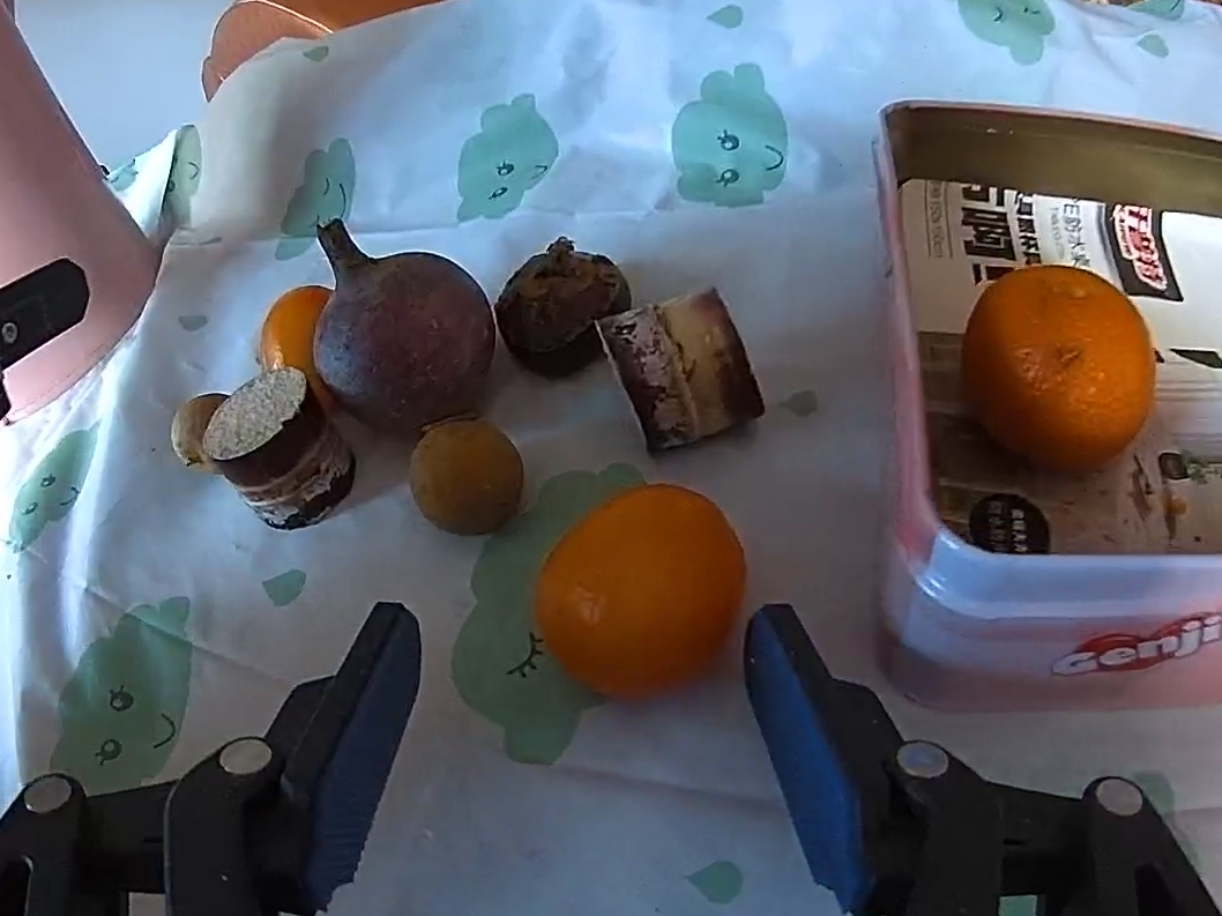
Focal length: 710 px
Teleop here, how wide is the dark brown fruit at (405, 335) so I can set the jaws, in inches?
Around 2 in across.
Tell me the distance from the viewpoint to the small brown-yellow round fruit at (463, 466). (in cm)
About 15 cm.
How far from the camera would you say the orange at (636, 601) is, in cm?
Around 11 cm.
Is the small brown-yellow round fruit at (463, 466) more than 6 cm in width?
No
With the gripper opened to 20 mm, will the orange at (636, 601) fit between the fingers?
No
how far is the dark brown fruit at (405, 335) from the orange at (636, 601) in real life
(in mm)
approx 91 mm
